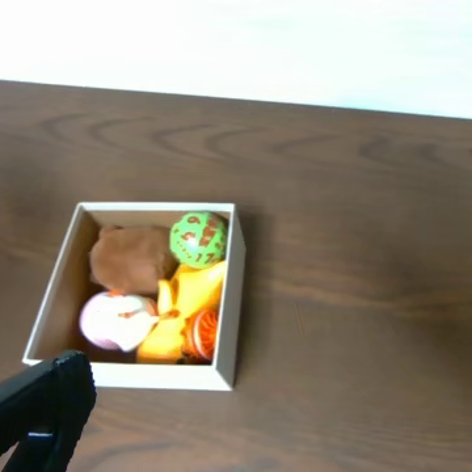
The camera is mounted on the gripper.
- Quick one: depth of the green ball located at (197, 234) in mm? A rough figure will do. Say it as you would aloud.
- Four hundred sixty millimetres
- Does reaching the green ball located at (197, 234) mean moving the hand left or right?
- Left
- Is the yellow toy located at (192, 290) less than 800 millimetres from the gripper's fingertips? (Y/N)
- Y
